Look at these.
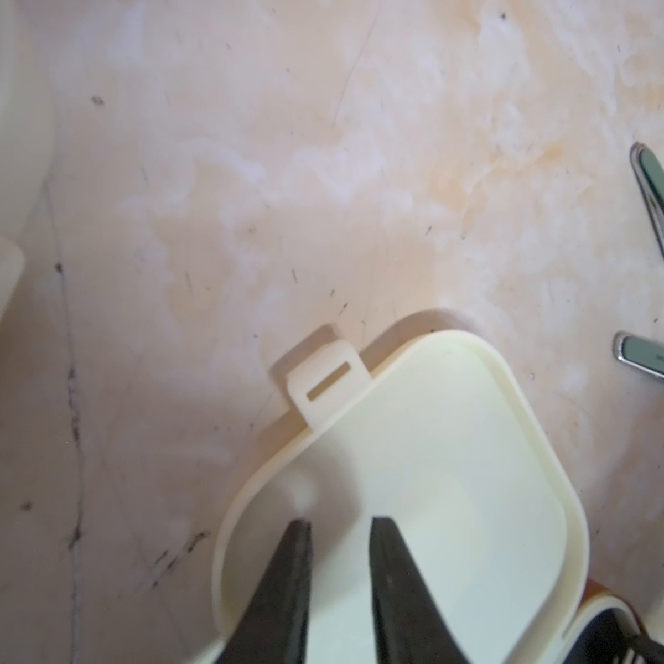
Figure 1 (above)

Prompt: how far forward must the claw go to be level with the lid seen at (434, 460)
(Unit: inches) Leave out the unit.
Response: 0.9

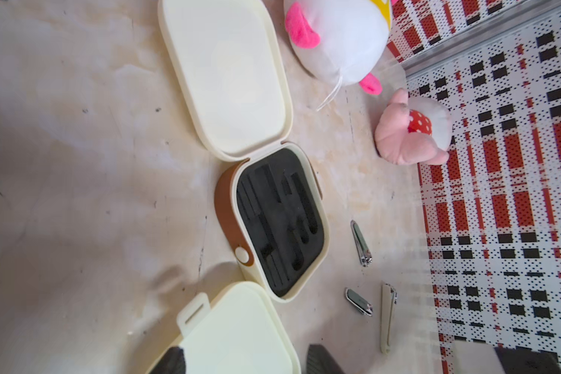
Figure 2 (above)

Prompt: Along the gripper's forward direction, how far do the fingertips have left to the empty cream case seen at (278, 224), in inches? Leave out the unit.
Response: 4.4

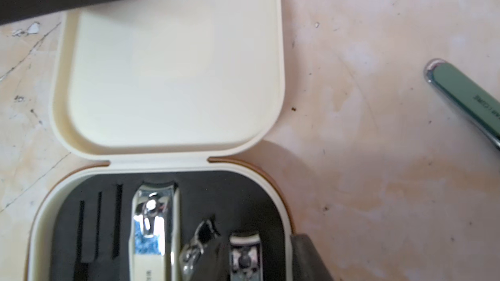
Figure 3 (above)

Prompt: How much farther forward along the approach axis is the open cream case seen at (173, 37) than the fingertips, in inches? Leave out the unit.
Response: 3.0

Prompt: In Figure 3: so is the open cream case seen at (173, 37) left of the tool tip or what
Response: yes

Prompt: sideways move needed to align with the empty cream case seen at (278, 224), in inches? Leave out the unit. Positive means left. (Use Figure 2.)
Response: -1.1

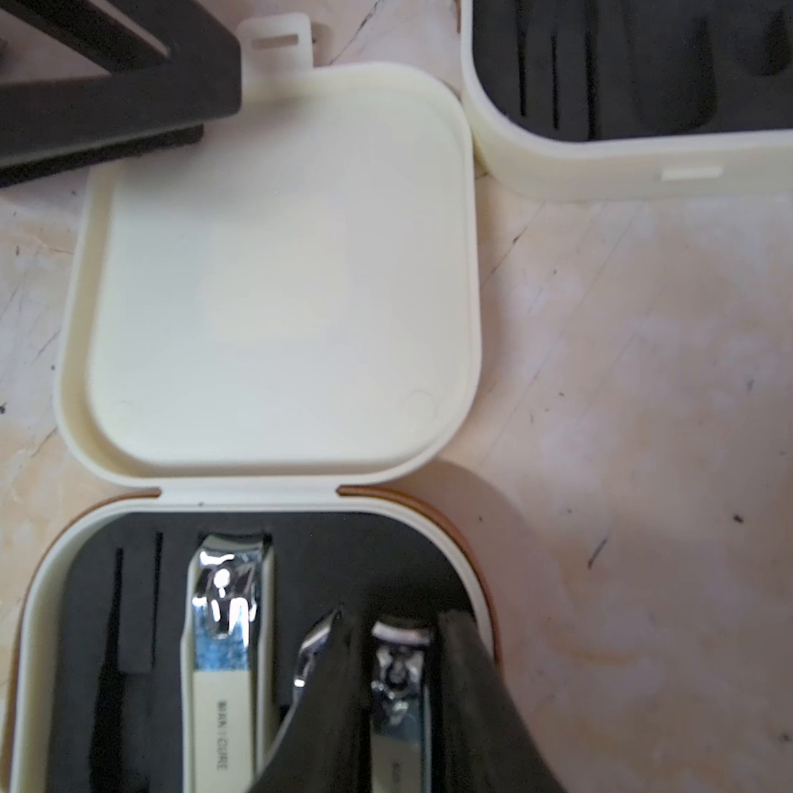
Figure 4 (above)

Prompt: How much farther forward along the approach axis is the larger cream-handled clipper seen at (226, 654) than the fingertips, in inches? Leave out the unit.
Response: 0.3

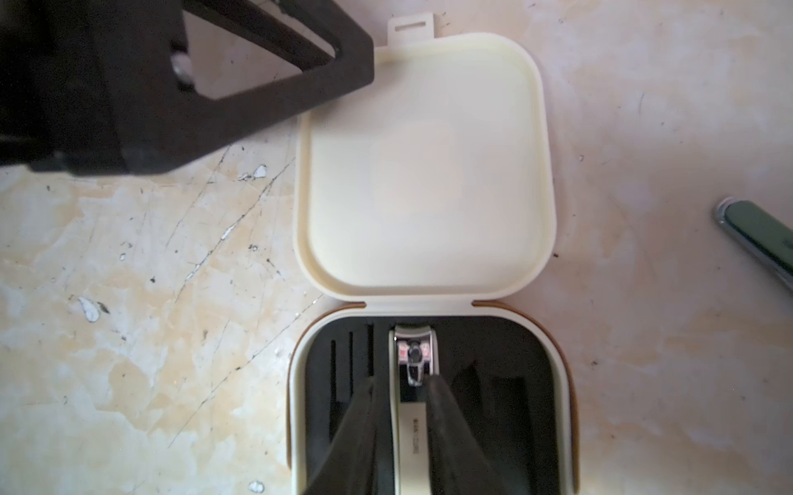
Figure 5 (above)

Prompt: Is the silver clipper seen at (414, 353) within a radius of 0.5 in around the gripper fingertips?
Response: no

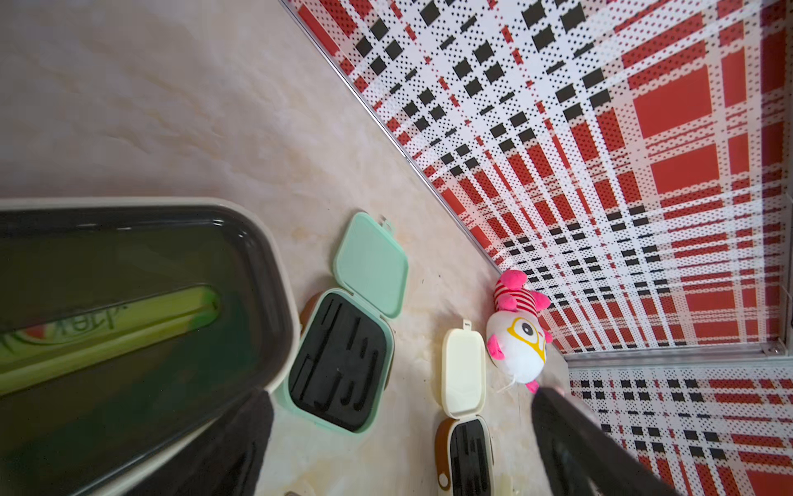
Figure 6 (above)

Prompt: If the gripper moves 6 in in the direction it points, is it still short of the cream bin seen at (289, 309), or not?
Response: no

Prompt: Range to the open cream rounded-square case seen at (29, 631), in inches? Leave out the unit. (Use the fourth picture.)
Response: 4.6

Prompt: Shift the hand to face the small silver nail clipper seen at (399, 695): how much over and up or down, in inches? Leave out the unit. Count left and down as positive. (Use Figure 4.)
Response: (0.0, 0.2)

